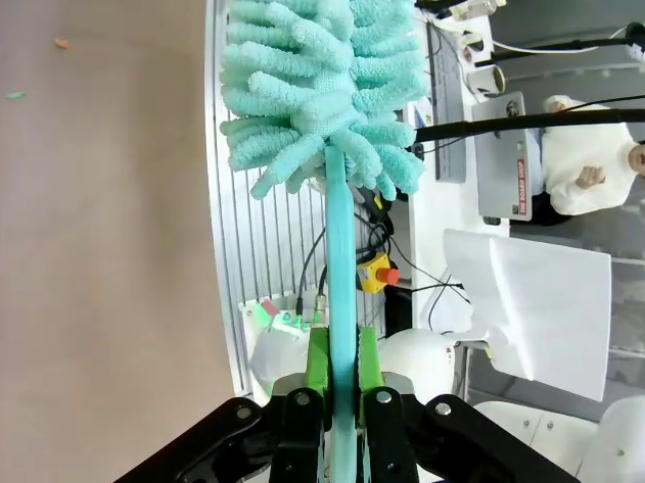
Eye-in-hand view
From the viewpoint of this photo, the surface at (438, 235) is 91.2 cm away.
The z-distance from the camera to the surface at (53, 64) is 34.0 cm.
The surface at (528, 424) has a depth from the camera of 35.6 cm.
